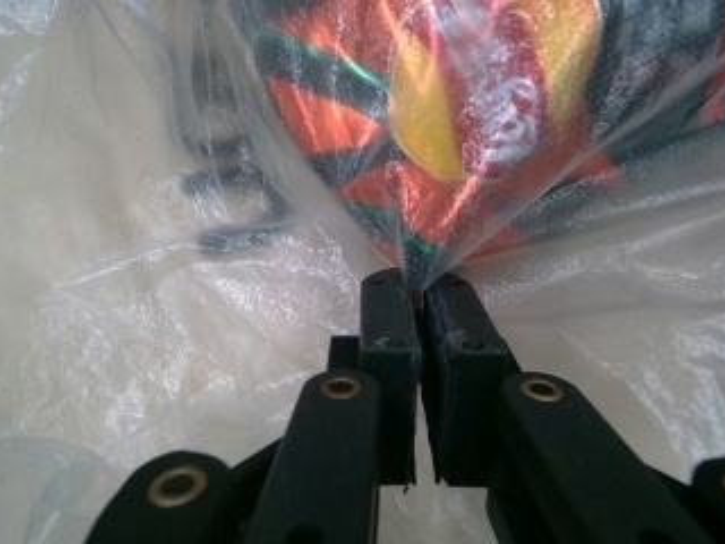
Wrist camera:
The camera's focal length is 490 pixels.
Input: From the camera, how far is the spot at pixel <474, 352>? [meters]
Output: 0.073 meters or so.
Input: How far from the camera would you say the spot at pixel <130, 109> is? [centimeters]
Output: I'd estimate 15.7 centimeters.
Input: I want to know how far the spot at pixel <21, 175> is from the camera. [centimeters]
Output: Maybe 15.0 centimeters.
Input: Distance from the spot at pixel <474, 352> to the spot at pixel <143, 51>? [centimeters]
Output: About 15.1 centimeters.
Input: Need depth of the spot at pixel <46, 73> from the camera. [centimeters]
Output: The depth is 15.7 centimeters.
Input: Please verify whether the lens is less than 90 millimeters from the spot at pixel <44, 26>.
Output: no
